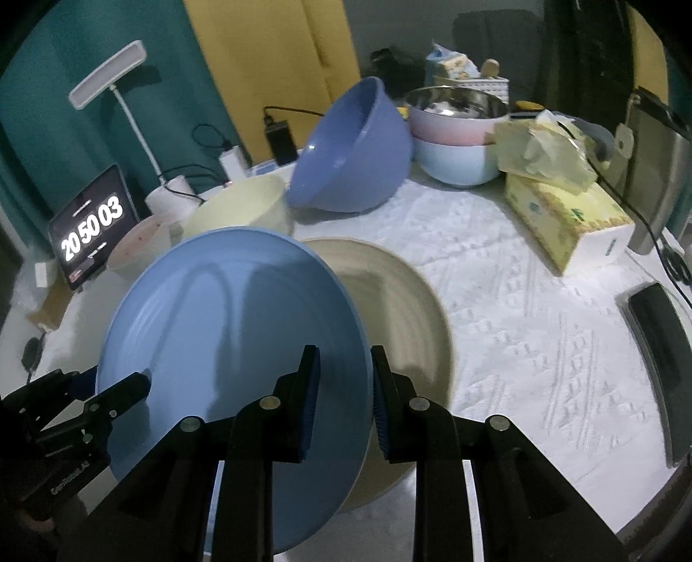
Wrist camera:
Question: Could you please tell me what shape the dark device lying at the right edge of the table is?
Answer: A flat rectangle

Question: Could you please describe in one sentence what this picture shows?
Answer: A robotic gripper is holding a piece of round dishware above a cloth-covered table crowded with bowls, a lamp, a digital clock display and other household items.

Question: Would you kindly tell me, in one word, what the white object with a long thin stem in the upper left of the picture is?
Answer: Lamp

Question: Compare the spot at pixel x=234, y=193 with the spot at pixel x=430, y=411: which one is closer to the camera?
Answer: the spot at pixel x=430, y=411

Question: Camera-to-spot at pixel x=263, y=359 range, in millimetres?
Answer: about 137 millimetres

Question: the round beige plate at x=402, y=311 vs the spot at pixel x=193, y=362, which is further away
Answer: the round beige plate at x=402, y=311

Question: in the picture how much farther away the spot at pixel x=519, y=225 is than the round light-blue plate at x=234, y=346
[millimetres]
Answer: about 69 millimetres

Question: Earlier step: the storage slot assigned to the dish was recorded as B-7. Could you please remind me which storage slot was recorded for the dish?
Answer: Slot B-7

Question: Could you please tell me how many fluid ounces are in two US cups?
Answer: Two US cups contain 16 US fluid ounces.

